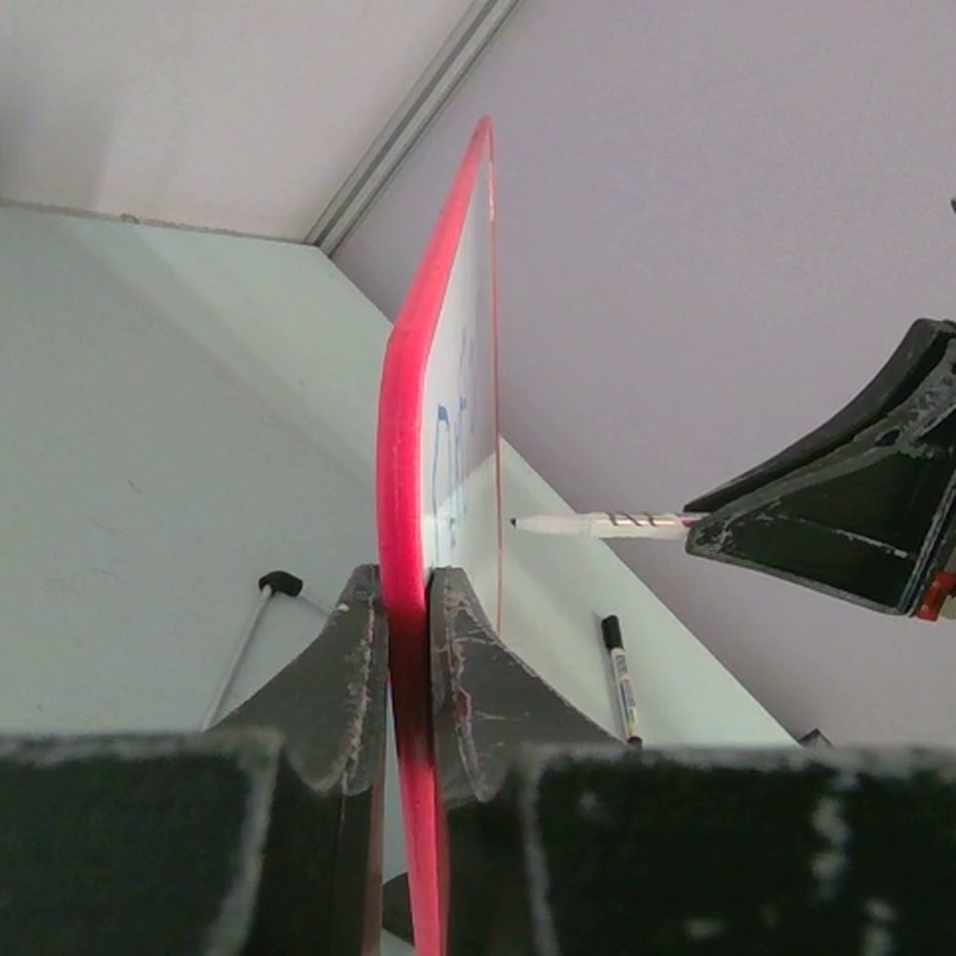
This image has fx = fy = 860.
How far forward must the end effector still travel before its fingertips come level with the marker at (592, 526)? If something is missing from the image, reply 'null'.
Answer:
0.120 m
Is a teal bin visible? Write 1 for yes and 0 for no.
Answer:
0
